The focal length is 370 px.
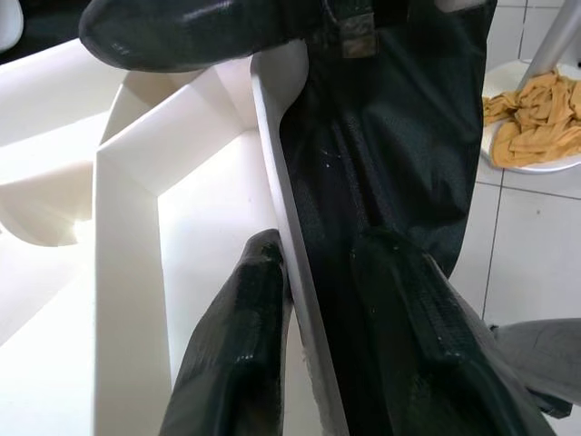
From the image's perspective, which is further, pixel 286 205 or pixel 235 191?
pixel 235 191

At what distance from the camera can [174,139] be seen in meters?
0.148

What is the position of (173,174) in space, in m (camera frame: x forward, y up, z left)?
(0.162, 0.018, 0.052)

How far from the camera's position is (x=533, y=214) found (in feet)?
2.670

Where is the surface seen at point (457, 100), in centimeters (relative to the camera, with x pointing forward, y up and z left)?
(13.4, 4.2, -6.0)

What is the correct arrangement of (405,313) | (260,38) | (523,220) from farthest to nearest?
(523,220), (260,38), (405,313)

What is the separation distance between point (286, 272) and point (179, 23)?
0.063m

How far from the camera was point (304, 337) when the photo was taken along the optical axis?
0.270ft

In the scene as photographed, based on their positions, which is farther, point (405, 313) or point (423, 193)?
point (423, 193)

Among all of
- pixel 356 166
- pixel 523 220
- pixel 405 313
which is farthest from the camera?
pixel 523 220

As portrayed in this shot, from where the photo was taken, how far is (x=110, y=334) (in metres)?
0.111

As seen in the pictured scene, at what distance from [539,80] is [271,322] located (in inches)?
36.57

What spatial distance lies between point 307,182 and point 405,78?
2.17 inches

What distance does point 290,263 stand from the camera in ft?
0.283

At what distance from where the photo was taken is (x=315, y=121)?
13.8 cm

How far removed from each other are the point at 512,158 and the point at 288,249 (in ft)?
3.004

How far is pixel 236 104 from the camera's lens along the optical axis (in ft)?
0.483

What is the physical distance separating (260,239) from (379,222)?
0.044 meters

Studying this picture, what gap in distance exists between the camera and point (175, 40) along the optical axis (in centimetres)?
8.9

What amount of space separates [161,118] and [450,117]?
106 mm

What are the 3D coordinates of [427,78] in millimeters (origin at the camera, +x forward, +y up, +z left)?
(137, 51, -49)

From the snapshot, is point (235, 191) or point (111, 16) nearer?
point (111, 16)

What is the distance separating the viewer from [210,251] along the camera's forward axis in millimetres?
150
